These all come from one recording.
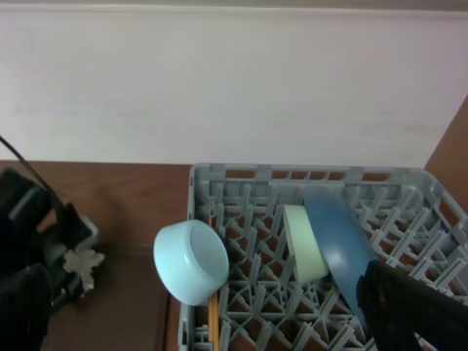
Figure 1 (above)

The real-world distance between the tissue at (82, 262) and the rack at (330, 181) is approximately 49.9 centimetres.
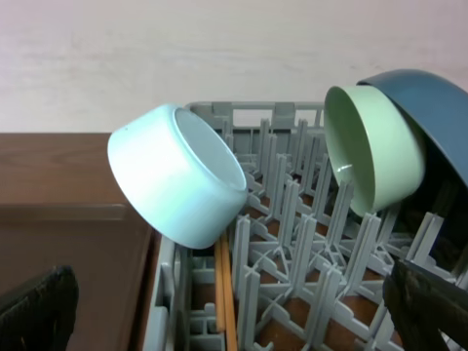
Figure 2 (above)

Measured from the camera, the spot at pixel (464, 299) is 7.0 centimetres away.
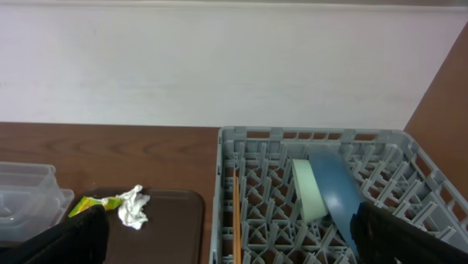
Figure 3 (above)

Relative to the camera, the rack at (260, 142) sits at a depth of 66.8 centimetres.
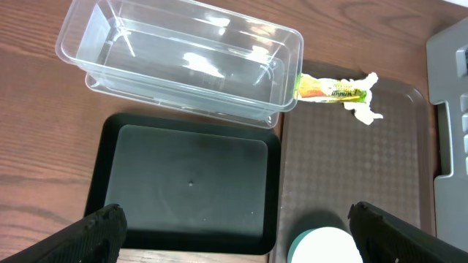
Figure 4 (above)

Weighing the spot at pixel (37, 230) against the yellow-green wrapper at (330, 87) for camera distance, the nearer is the spot at pixel (37, 230).
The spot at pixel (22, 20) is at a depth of 39.5 centimetres.
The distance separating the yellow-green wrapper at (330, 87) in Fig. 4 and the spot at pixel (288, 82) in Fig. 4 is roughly 12.5 centimetres.
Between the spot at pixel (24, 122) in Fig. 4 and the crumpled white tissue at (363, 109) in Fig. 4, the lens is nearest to the spot at pixel (24, 122) in Fig. 4.
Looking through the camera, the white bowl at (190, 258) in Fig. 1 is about 39.5 centimetres away.
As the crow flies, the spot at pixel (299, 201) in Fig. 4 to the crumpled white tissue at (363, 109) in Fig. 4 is 21.2 centimetres.
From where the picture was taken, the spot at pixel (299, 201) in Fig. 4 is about 40.1 centimetres away.
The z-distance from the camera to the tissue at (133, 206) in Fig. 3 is 53.1 centimetres.
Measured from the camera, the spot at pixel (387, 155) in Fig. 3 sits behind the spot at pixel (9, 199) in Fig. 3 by 11.6 centimetres.
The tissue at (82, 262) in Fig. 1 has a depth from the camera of 44.2 centimetres.
